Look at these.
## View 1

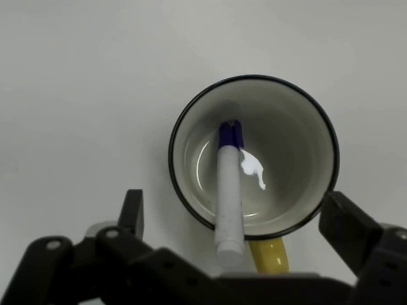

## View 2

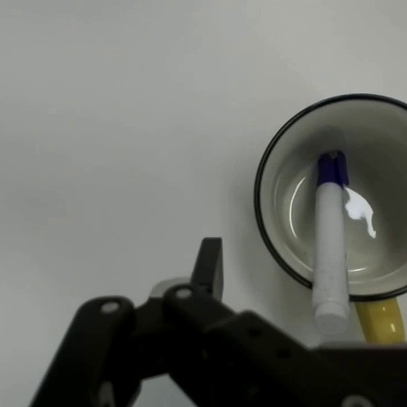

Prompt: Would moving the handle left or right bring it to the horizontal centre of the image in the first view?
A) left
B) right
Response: A

